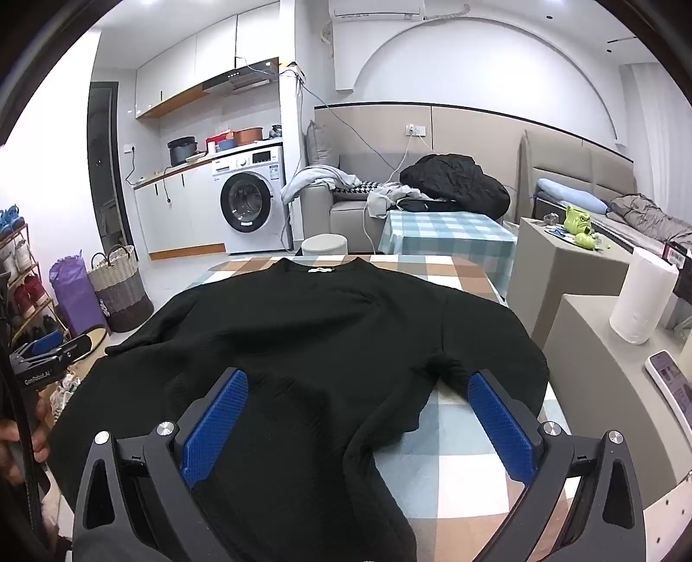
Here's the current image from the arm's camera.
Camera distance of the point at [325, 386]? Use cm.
It's about 26.9 centimetres away.
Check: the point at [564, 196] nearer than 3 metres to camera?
Yes.
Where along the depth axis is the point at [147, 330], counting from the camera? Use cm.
The camera is 37.0 centimetres from the point at [147, 330].
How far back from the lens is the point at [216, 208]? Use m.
It's roughly 2.193 metres from the lens.
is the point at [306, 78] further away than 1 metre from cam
Yes.
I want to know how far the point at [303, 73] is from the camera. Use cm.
Maybe 161.0 centimetres.
